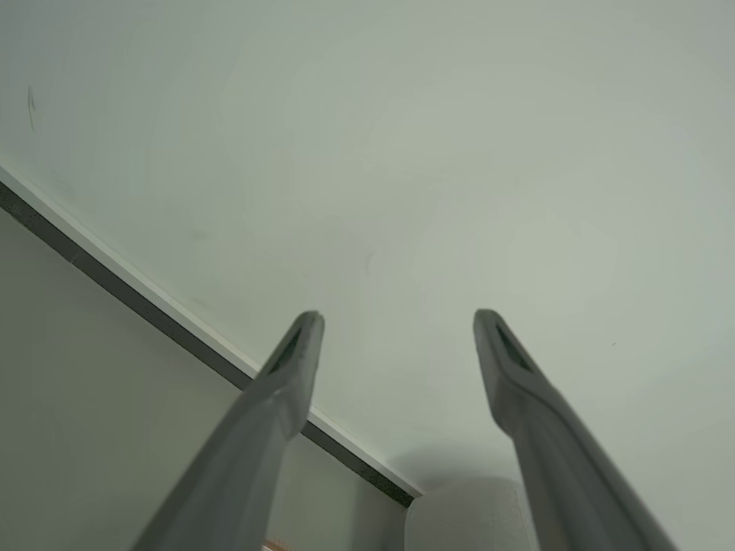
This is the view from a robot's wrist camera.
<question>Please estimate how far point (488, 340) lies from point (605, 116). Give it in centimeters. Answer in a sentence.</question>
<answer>The segment joining point (488, 340) and point (605, 116) has a length of 53.3 cm.</answer>
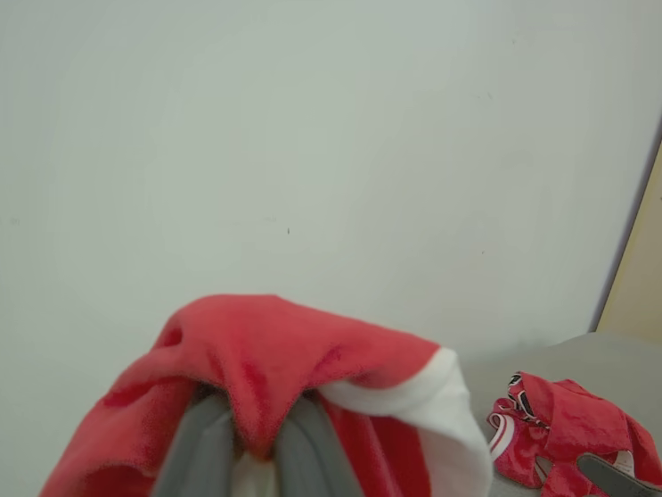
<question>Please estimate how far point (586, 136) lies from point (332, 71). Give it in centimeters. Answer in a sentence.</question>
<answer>The segment joining point (586, 136) and point (332, 71) has a length of 82.6 cm.</answer>
